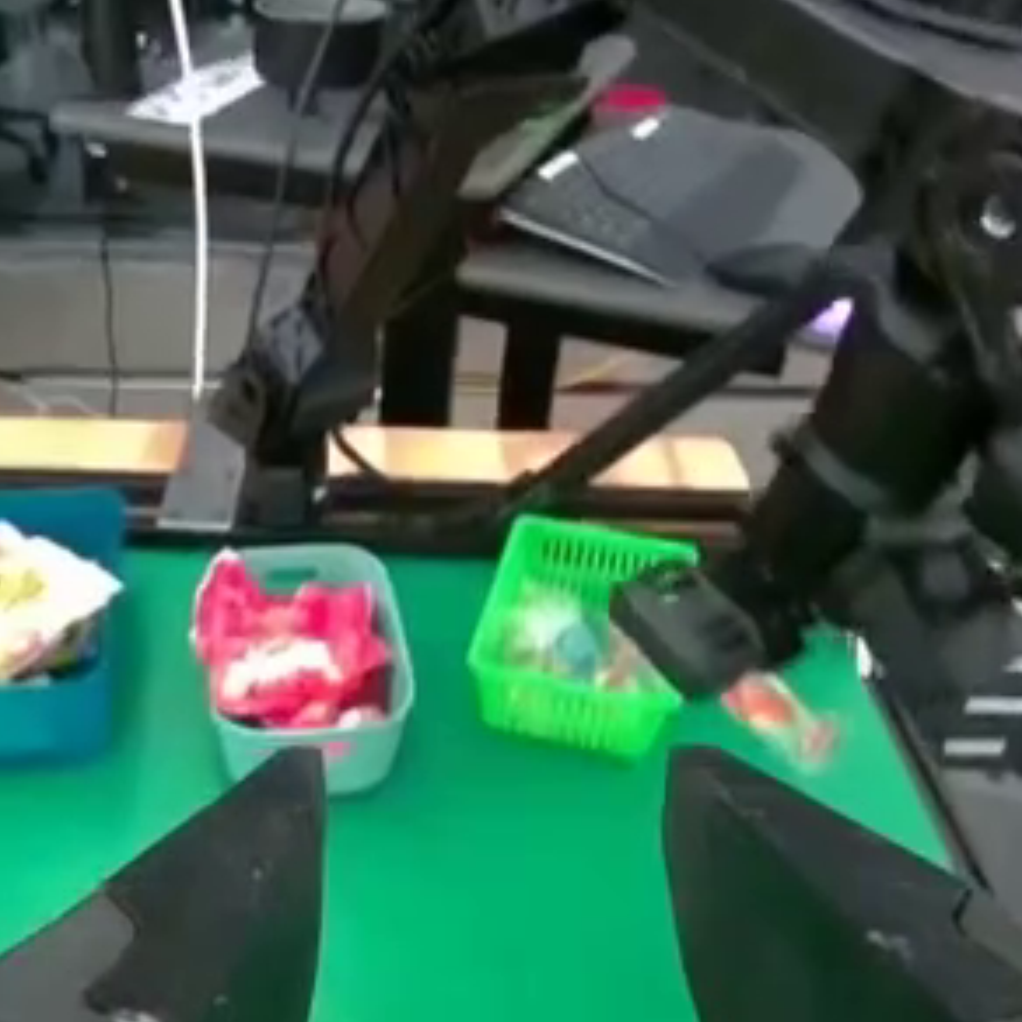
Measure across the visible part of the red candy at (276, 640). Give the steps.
Real span ≈ 10.1 cm
Endpoints: (194, 640), (379, 640)
Span in pixels = 379 - 194 = 185 px
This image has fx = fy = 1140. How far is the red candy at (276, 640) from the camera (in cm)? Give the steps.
Depth = focal length × real span / span in pixels = 1140 × 10.1 / 185 = 62.2 cm
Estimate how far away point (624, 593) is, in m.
0.428
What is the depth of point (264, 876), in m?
0.077
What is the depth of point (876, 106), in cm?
34.7
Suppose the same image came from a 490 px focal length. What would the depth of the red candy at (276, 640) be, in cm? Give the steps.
Depth = focal length × real span / span in pixels = 490 × 10.1 / 185 = 26.8 cm
